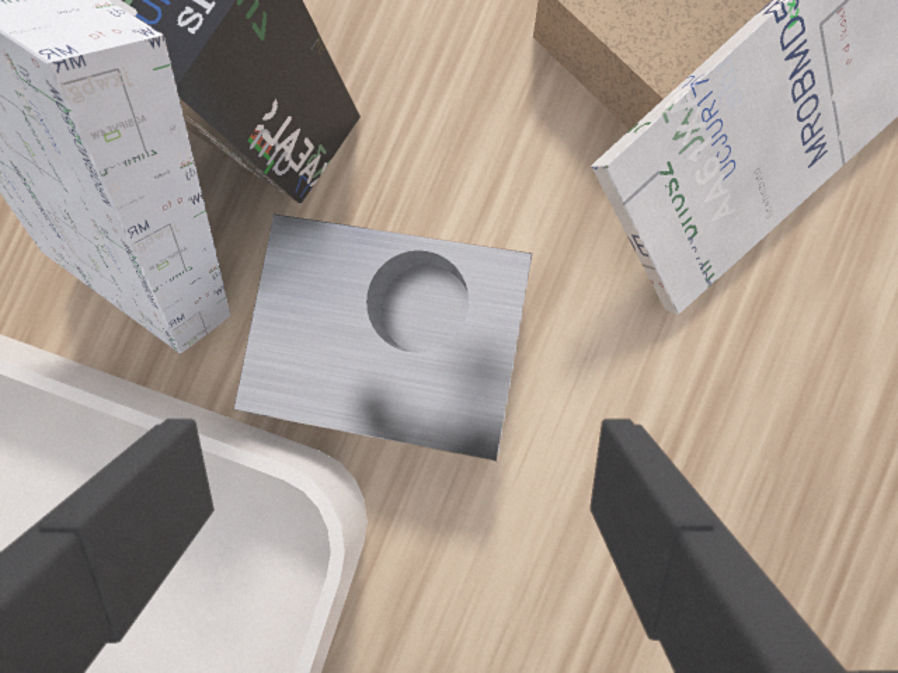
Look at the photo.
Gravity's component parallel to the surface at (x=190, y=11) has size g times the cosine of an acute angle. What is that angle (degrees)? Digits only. 90
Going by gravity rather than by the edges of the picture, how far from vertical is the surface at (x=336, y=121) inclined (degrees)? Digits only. 0
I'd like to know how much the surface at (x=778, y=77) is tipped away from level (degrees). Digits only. 36
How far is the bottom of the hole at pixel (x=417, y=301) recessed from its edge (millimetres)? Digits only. 27
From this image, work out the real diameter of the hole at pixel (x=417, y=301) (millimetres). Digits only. 43
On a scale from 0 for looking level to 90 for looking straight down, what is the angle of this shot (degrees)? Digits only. 84
